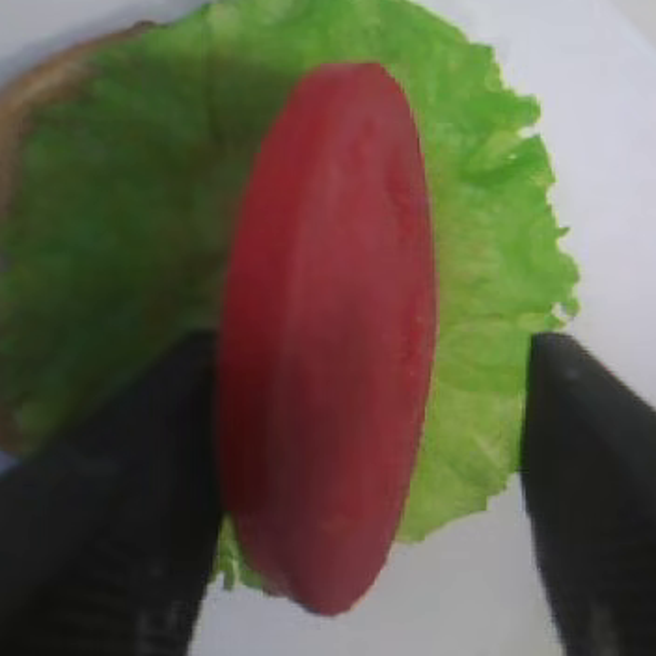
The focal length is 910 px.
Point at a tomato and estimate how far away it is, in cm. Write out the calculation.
Location: (328, 327)
Endpoints: (294, 599), (361, 64)
Size in the image = √((361 - 294)² + (599 - 64)²) = 539 px
Actual size ≈ 6.8 cm
Depth = focal length · actual size / size in the image = 910 · 6.8 / 539 = 11.5 cm
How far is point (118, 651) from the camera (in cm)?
7.3
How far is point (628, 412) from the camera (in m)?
0.095
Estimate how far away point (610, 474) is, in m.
0.085
